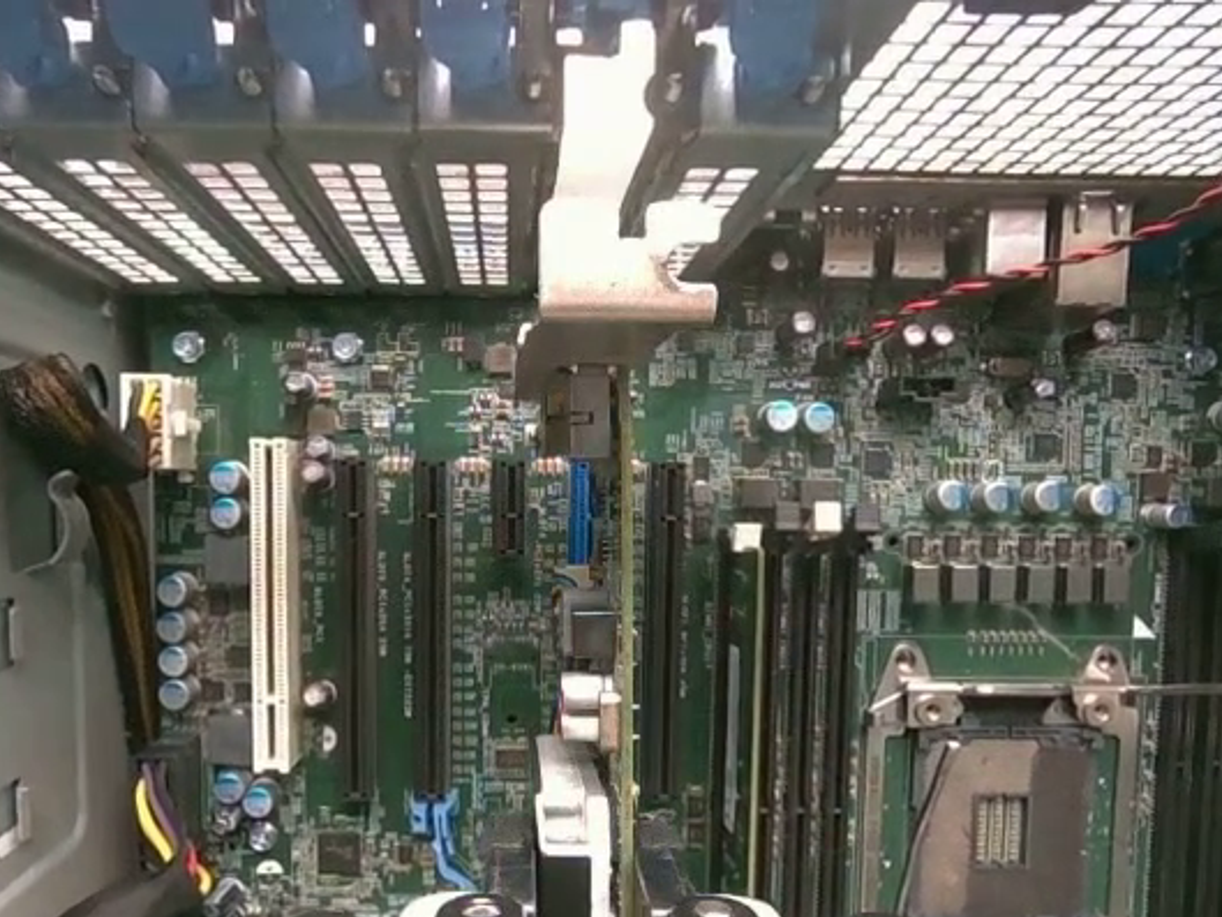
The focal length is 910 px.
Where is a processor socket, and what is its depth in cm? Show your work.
Location: (1006, 823)
Opposite edges: (865, 781), (1135, 796)
Apparent size = √((1135 - 865)² + (796 - 781)²) = 270 px
Real size ≈ 7.7 cm
Depth = focal length × real size / apparent size = 910 × 7.7 / 270 = 26.0 cm
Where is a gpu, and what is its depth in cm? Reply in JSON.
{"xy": [571, 841], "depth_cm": 13.1}
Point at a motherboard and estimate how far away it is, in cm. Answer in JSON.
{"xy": [463, 370], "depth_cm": 24.1}
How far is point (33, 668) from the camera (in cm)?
19.7
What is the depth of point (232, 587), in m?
0.243
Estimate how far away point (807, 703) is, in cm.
24.5
